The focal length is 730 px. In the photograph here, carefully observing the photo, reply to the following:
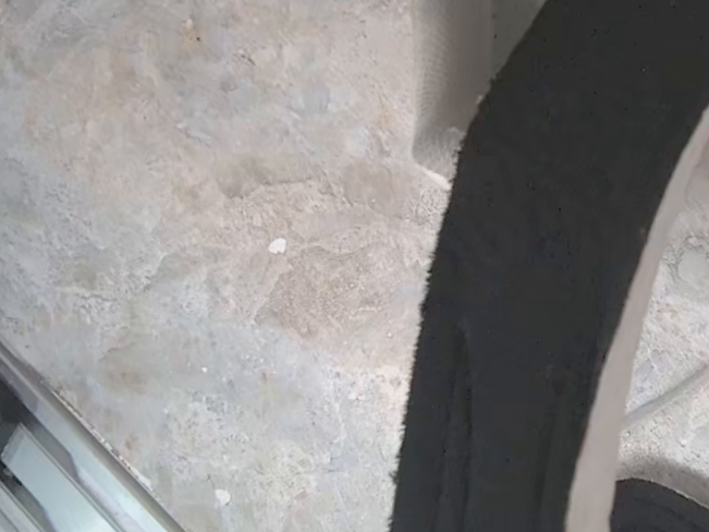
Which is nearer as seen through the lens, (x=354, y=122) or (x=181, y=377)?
(x=354, y=122)

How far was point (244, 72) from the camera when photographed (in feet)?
1.237

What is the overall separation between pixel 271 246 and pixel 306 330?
41 mm

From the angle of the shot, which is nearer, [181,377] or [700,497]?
[700,497]

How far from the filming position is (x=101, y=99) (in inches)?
16.66

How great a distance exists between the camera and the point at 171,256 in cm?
39.6

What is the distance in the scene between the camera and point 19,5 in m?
0.458

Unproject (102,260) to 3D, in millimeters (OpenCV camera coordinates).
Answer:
(-118, -4, 419)

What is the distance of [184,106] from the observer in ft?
1.296

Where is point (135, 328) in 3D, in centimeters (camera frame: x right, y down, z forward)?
(-10.0, 2.8, 40.6)

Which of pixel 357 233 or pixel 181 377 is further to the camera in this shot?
pixel 181 377

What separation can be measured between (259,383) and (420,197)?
4.40 inches

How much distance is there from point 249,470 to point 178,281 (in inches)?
3.61

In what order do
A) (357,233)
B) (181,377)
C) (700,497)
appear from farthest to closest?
(181,377)
(357,233)
(700,497)

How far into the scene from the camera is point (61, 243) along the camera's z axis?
43.4 cm

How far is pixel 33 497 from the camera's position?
17.19 inches

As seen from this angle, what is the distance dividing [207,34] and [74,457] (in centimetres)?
20.6

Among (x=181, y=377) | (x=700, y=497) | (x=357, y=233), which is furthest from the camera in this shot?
(x=181, y=377)

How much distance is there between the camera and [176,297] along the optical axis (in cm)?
39.3

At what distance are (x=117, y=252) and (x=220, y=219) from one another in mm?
63

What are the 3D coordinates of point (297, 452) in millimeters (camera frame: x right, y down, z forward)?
(-21, 78, 355)

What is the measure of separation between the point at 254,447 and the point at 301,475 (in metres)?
0.027

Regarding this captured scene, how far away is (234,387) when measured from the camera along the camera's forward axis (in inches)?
14.73
